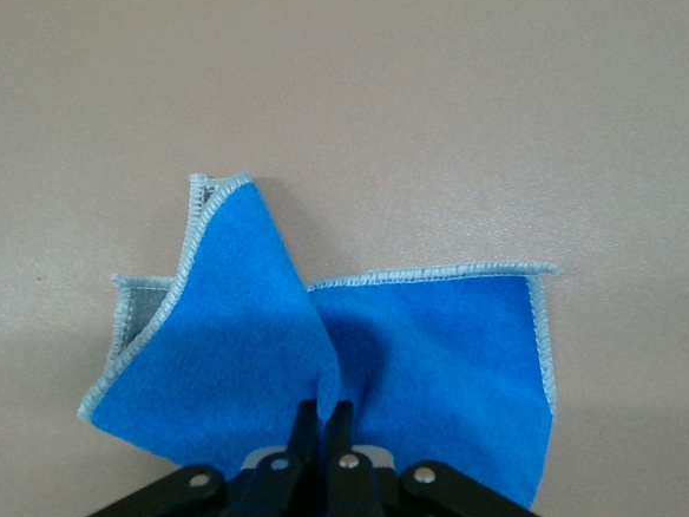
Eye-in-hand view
Q1. What distance separates pixel (x=577, y=244) from the camera? No need to be exact. Don't use digits.
A1. Nineteen centimetres.

Q2. What distance separates pixel (x=493, y=131) from the camera? No need to be exact. Don't use digits.
A2. Twenty centimetres.

Q3. What distance separates the table near (x=448, y=209) from the camera? No need to be exact. Don't use digits.
A3. Twenty centimetres.

Q4. What distance separates pixel (x=138, y=90) from the camera? No need to be exact. Don't use digits.
A4. Twenty-one centimetres.

Q5. What distance separates pixel (x=99, y=190) from the camera? No need to be exact. Don't use digits.
A5. Twenty-one centimetres.

Q6. What distance separates pixel (x=487, y=0) from the camera? No need to be exact. Don't use digits.
A6. Twenty centimetres.

Q7. From where this photo was taken, how far away is pixel (x=428, y=112)? No need to be exact. Don't use digits.
A7. Twenty centimetres.

